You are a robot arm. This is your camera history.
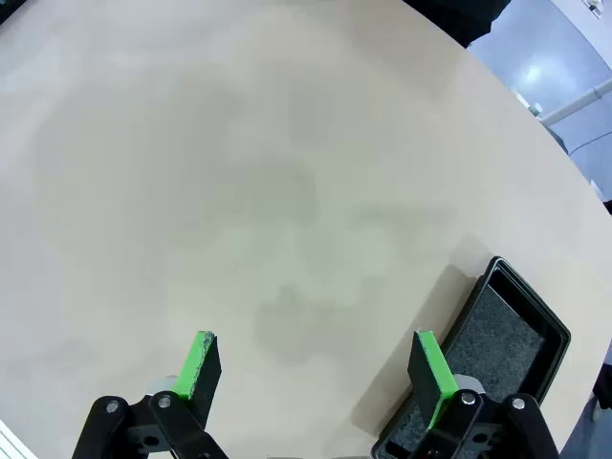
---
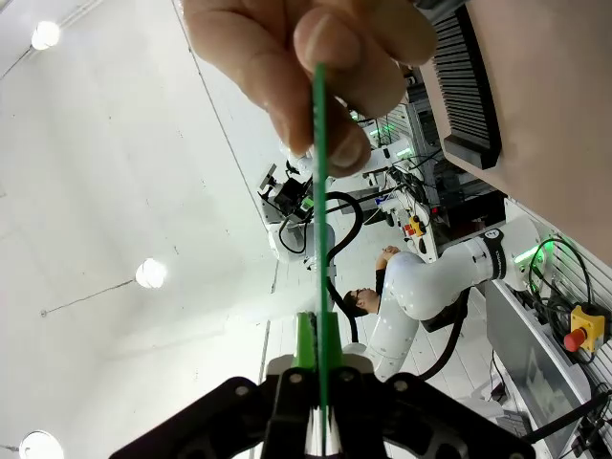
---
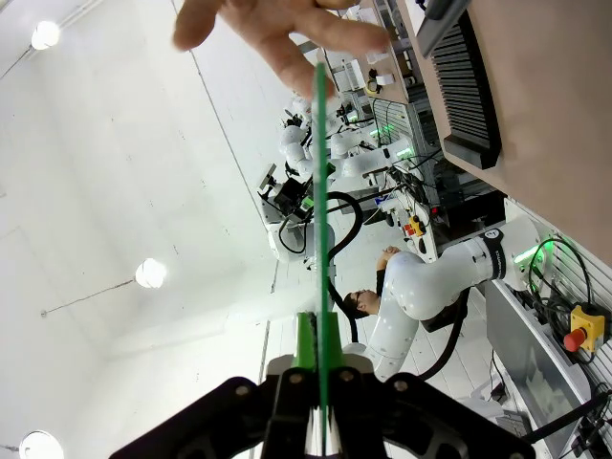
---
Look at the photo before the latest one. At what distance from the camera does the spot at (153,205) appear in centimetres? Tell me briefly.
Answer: The depth is 503.8cm.
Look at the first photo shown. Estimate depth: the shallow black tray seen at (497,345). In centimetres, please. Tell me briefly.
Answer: 26.1cm, roughly.
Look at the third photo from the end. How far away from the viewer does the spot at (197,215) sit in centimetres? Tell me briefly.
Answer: I'd estimate 24.7cm.
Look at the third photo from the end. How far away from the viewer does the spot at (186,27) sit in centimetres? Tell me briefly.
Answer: It's about 26.6cm away.
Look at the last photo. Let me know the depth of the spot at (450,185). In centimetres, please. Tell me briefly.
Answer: 207.9cm from the camera.
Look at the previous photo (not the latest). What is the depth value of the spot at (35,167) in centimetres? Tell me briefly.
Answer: About 402.3cm.
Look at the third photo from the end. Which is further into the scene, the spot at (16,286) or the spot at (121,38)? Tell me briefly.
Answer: That's the spot at (121,38).
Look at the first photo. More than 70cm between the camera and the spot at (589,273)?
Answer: no
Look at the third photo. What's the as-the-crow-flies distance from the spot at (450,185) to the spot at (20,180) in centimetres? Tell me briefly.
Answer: 535.5cm or so.
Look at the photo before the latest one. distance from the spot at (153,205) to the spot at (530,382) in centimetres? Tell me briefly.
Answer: About 532.1cm, straight-line.
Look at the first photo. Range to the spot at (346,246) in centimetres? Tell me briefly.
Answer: 26.2cm from the camera.
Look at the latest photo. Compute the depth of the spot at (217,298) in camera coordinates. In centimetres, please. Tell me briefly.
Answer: It's roughly 520.5cm from the lens.
